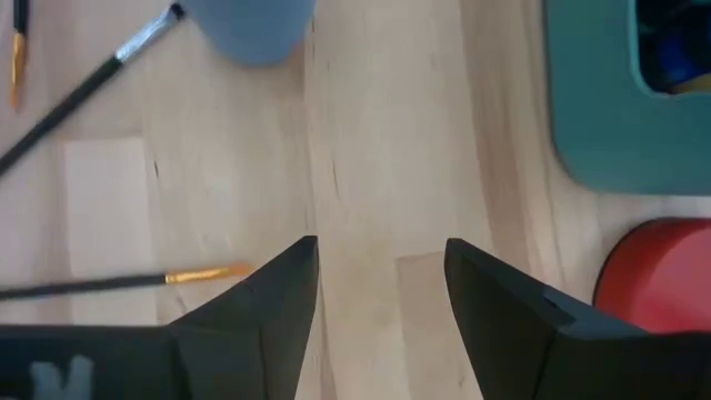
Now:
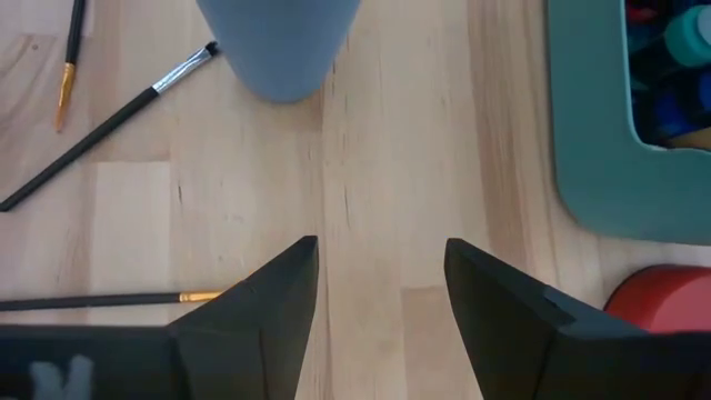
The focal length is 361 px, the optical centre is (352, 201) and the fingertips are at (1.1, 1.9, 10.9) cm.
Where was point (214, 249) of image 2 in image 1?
[198, 228]
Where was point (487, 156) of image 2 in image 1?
[481, 114]
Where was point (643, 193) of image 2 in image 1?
[646, 145]
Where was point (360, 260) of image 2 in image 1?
[352, 233]
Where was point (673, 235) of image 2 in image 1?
[675, 186]
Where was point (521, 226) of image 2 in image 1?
[518, 186]
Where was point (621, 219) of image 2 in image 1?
[621, 173]
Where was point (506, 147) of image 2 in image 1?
[500, 103]
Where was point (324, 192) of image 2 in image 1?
[310, 162]
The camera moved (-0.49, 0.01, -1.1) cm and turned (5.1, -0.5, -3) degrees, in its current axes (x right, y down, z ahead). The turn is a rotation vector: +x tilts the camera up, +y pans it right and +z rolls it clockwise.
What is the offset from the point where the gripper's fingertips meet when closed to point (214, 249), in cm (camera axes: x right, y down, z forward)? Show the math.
In image 1: (198, 228)
Lens distortion: small
Without the rotation = (198, 228) rotated by (-5.1, 0.5, 3) degrees = (198, 252)
Disparity in x = 198 - 214 = -16 px
Pixels from centre = 198 - 352 = -154 px
Depth = (focal length * move right - pixels from centre * move ahead) / disparity = (361 * (-0.49) - (-154) * (-1.1)) / (-16) = (-176.89 - 169.4) / (-16) = -346.29 / (-16) = 21.6 cm
Right of the camera = (x - centre x) * depth / focal length = (214 - 352) * 21.6 / 361 = -8.3 cm
Down from the camera = (y - centre y) * depth / focal length = (249 - 201) * 21.6 / 361 = 2.9 cm
Offset = (right, down, depth) - fingertips = (-8.3, 2.9, 21.6) - (1.1, 1.9, 10.9) = (-9.4, 1.0, 10.7) cm
Between the fingers? no
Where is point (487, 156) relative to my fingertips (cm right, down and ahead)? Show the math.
In image 1: (481, 114)
Lens distortion: small
Without the rotation = (481, 114) rotated by (-5.1, 0.5, 3) degrees = (486, 154)
Disparity in y = 154 - 156 = -2 px, too small to triangulate
Depth by eye ~ 25.4 cm
Right of the camera = (x - centre x) * depth / focal length = (487 - 352) * 25.4 / 361 = 9.5 cm
Down from the camera = (y - centre y) * depth / focal length = (156 - 201) * 25.4 / 361 = -3.2 cm
Offset = (right, down, depth) - fingertips = (9.5, -3.2, 25.4) - (1.1, 1.9, 10.9) = (8.4, -5.1, 14.5) cm
Between the fingers? no
